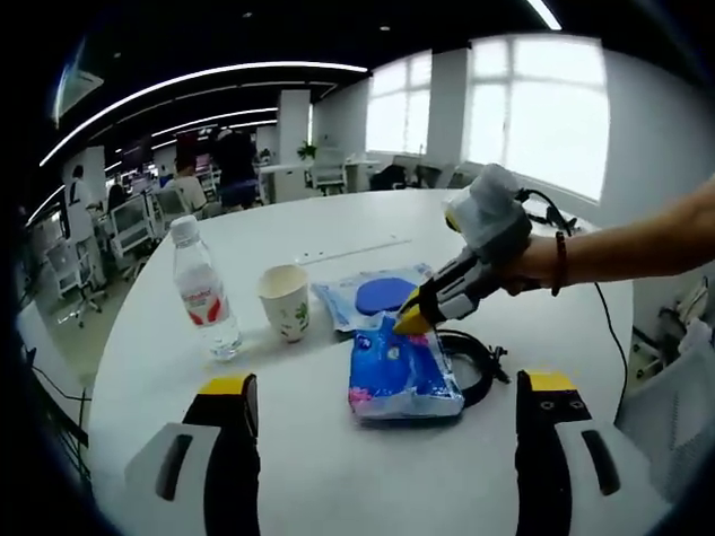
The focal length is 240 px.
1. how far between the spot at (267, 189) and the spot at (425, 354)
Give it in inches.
122.5 in.
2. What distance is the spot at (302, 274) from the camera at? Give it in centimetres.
29.7 cm.
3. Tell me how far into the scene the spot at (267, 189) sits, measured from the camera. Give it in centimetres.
285.1 cm.
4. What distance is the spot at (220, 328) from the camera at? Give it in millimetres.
236 mm.
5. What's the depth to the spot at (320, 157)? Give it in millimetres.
2988 mm.
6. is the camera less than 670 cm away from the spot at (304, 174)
Yep.
